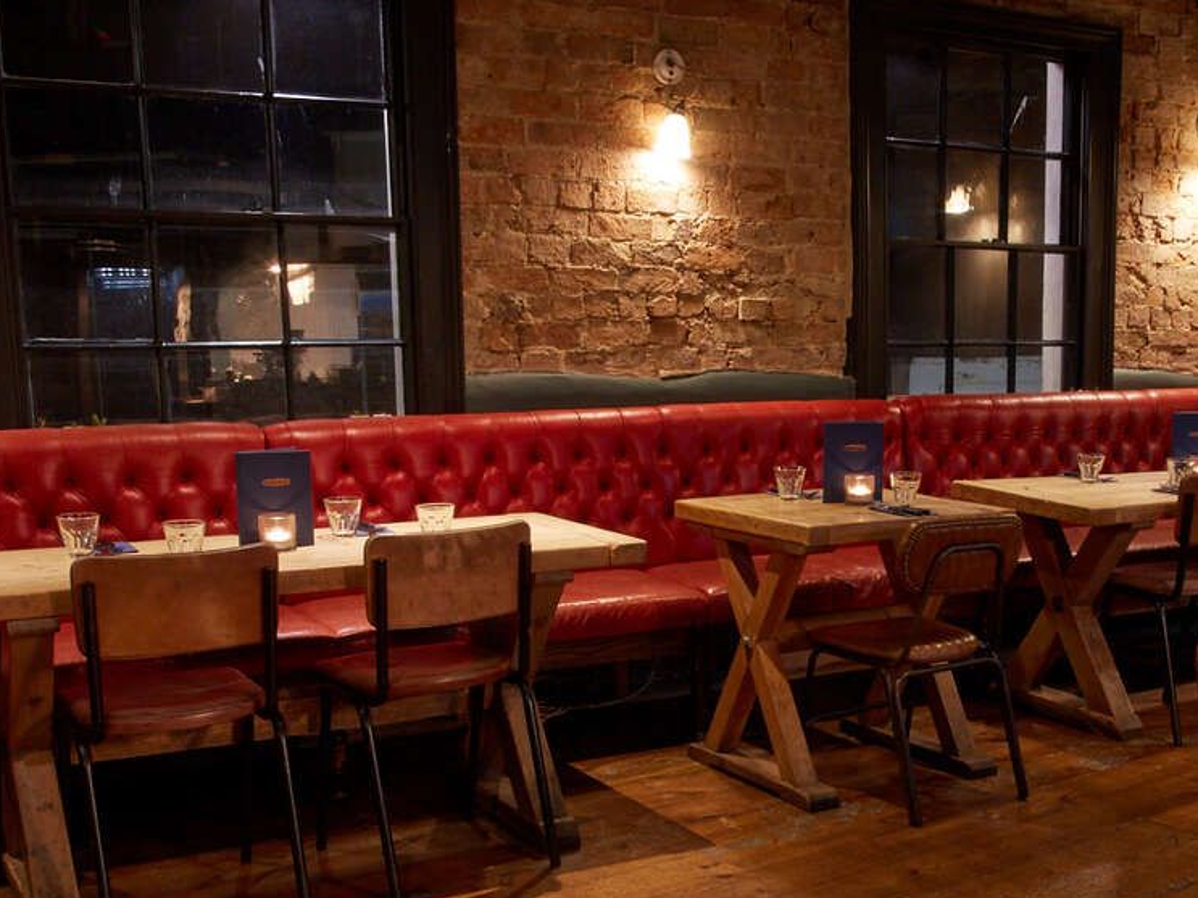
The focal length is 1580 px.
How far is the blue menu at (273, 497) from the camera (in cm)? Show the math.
Edge pixels: (273, 448), (273, 542)
Real size ≈ 23.4 cm
Size in pixels = 542 - 448 = 94 px
Depth = focal length × real size / size in pixels = 1580 × 23.4 / 94 = 393.3 cm
